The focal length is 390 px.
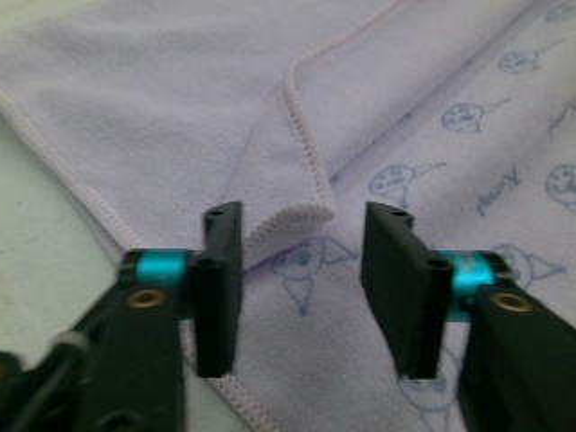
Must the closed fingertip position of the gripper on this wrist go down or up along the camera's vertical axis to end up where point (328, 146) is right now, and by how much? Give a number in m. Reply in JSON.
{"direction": "up", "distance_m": 0.037}

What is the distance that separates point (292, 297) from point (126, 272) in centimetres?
7.5

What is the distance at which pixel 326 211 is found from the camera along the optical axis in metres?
0.122

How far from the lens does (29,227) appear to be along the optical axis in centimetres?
14.8

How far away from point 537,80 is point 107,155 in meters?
0.210

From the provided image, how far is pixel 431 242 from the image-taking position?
150mm

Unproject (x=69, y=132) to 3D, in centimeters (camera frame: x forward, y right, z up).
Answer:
(16.9, -9.8, 3.8)

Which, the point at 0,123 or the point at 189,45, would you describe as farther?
the point at 189,45

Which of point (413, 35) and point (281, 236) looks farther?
point (413, 35)

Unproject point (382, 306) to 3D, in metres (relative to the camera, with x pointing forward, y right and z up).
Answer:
(0.094, 0.022, -0.022)

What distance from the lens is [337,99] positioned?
183 millimetres

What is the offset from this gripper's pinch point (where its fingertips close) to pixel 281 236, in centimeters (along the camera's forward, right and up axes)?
(1.4, -0.5, 0.1)

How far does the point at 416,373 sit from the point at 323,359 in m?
0.057

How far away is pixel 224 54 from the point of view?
20.2cm

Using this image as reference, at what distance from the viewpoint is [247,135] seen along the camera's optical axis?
175 mm

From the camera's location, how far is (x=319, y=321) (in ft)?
0.451

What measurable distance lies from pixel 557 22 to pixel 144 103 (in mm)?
231

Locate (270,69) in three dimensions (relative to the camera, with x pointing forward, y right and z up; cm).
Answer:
(19.8, -0.9, 7.5)

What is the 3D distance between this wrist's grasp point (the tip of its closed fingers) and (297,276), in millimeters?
31

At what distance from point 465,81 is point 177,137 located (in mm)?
147

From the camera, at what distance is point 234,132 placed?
0.177 metres

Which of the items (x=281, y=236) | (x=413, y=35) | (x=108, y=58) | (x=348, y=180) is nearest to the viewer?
(x=281, y=236)

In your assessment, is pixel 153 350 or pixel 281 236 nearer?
pixel 153 350

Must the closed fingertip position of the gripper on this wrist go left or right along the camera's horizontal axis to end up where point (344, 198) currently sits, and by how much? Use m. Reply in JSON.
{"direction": "right", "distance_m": 0.020}

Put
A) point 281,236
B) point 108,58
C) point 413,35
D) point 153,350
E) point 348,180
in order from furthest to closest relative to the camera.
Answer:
point 413,35, point 108,58, point 348,180, point 281,236, point 153,350

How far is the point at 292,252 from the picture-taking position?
143 mm
